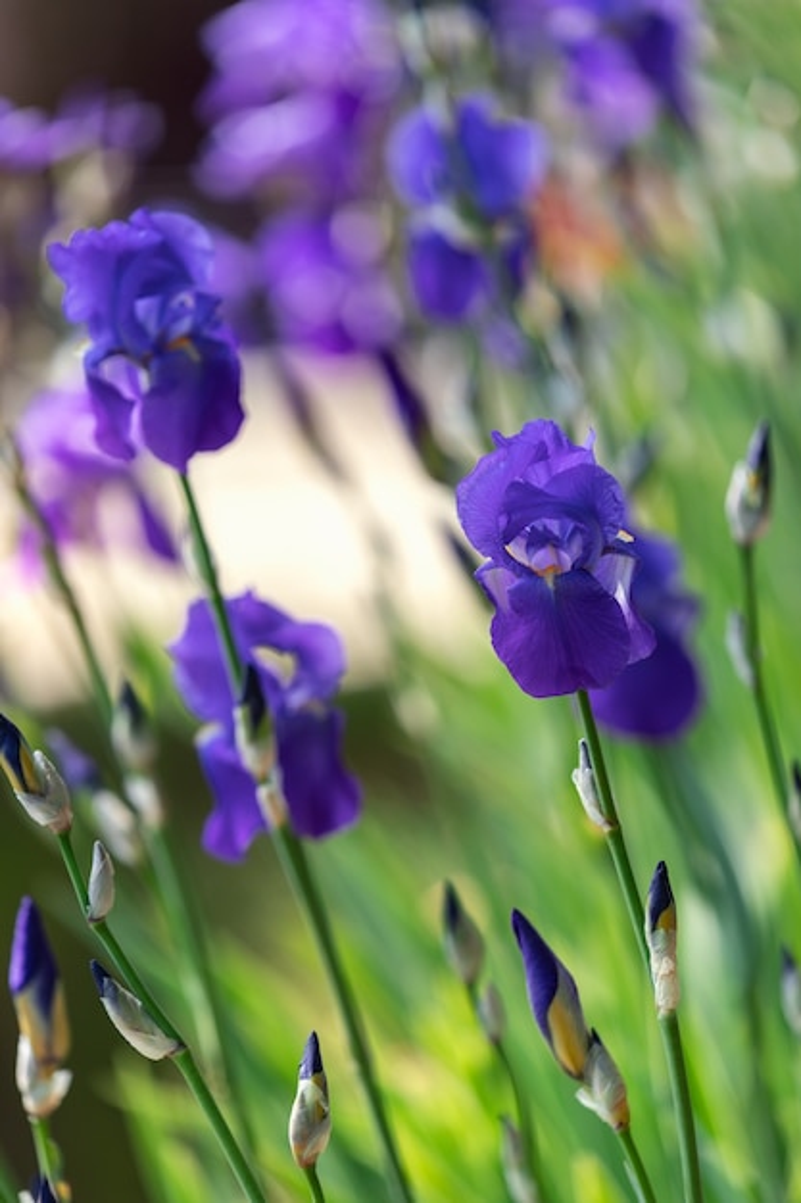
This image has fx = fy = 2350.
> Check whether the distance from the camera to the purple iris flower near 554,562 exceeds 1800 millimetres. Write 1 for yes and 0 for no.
0
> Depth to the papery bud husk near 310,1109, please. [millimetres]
Roughly 827 millimetres from the viewpoint.
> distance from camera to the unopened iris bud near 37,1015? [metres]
Roughly 0.879 metres from the viewpoint.
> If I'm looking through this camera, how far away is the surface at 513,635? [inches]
It's 30.8 inches away.
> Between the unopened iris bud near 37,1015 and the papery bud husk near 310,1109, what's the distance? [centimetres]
About 11.8 centimetres apart.
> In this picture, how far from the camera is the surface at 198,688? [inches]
Close to 39.9 inches.
